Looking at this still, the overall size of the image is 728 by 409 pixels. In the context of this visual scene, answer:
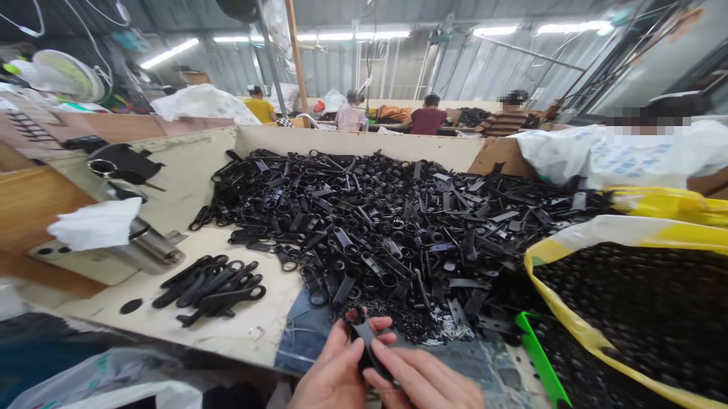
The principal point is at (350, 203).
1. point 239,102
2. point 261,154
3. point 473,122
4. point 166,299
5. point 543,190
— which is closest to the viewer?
point 166,299

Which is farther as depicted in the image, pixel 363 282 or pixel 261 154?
pixel 261 154

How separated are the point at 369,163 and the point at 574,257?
52.4 cm

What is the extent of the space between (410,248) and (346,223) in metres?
0.16

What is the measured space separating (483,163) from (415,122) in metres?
1.94

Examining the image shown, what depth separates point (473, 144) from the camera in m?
0.51

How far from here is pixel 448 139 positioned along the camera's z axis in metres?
0.50

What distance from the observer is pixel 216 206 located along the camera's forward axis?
1.778 ft

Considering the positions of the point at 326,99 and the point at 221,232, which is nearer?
the point at 221,232

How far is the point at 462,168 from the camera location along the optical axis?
0.56 meters

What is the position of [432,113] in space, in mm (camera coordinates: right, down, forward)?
(903, -1316, 1972)

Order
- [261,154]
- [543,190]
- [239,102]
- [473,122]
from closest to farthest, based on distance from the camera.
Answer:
[543,190] < [261,154] < [239,102] < [473,122]

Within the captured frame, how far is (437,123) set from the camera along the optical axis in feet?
6.78

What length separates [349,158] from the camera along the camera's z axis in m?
0.57

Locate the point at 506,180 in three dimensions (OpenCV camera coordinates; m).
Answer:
(0.455, -0.090, 0.521)

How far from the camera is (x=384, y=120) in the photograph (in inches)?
96.49

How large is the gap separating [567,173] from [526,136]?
0.525ft

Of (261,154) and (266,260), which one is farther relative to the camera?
(261,154)

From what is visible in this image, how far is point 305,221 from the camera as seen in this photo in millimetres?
454

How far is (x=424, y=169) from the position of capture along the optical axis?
530 millimetres

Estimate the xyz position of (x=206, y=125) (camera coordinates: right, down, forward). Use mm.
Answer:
(-480, -345, 598)

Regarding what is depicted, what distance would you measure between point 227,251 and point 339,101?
280.8cm

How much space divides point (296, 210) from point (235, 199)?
0.24 metres
